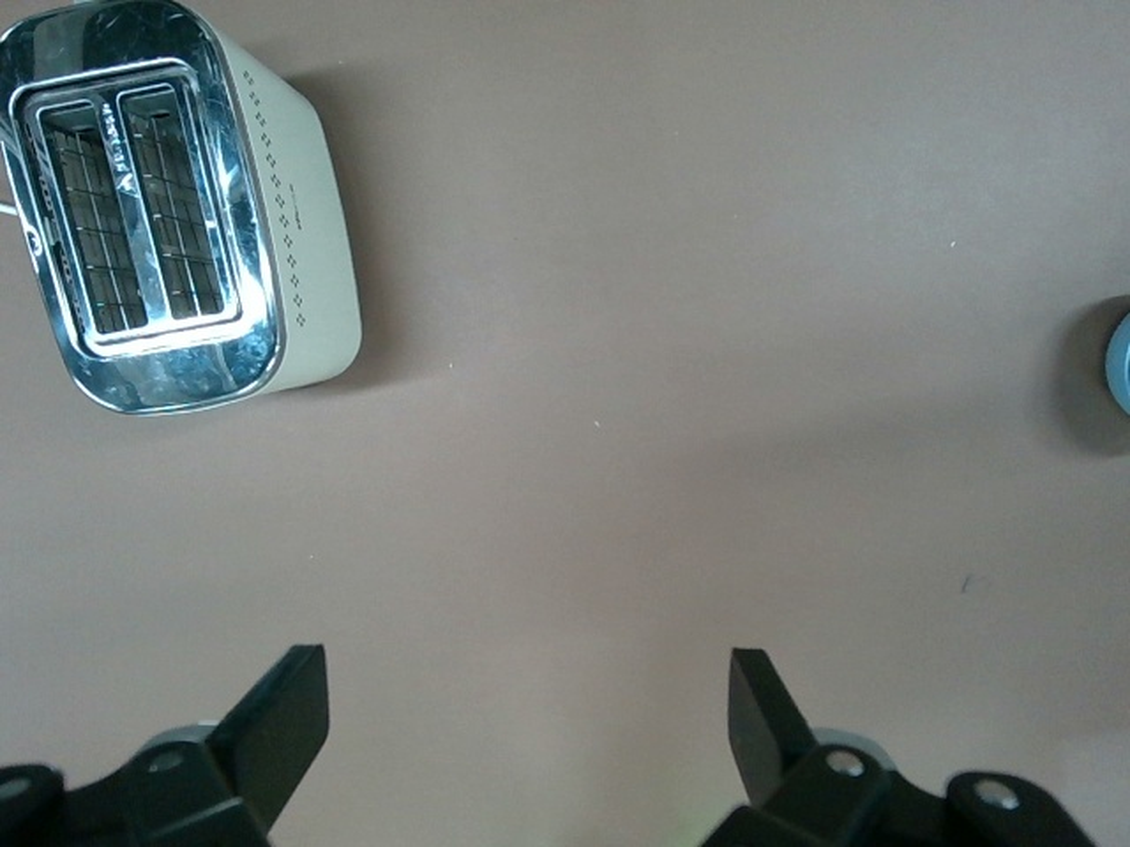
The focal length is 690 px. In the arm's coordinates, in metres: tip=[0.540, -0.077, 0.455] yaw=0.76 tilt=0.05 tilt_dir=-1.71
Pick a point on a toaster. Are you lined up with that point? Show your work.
Toaster: pixel (168, 203)
Spot straight below the gripper: (579, 439)
Gap right in the image ≈ -0.262 m
Gap up in the image ≈ 0.180 m
Image right, in the arm's axes = (cos(yaw), sin(yaw)) = (cos(0.76), sin(0.76)) = (0.725, 0.689)
Image up, in the arm's axes = (-sin(yaw), cos(yaw)) = (-0.689, 0.725)
Move = gap right * image right + gap up * image up = -0.262 * (0.725, 0.689) + 0.180 * (-0.689, 0.725) = (-0.314, -0.050) m
New position = tip + move = (0.540, -0.077) + (-0.314, -0.050) = (0.226, -0.127) m
Distance to move = sqrt((-0.314)^2 + (-0.050)^2) = 0.318 m
Lined up (within 0.02 m)? 0.318 >= 0.02, so no
